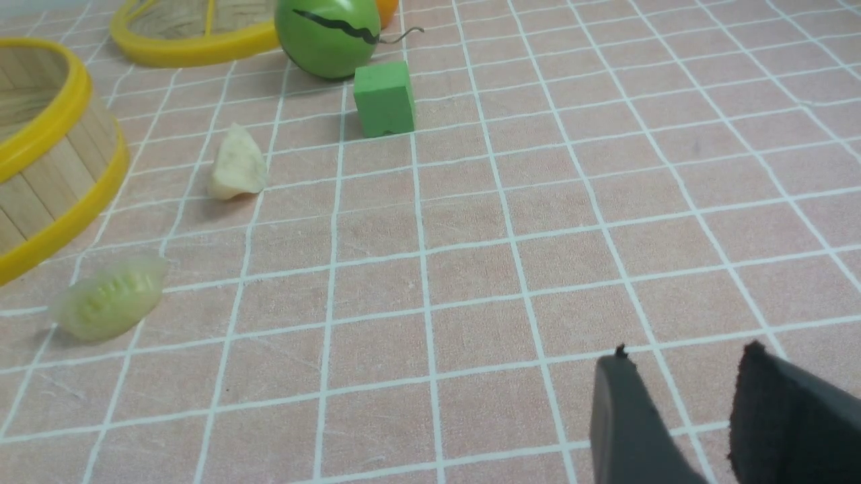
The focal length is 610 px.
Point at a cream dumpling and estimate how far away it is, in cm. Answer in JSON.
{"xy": [236, 165], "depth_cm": 37.9}
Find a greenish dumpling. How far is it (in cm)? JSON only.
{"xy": [108, 296], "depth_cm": 30.3}
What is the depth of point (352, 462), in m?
0.24
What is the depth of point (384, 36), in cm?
51.9
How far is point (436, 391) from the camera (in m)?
0.26
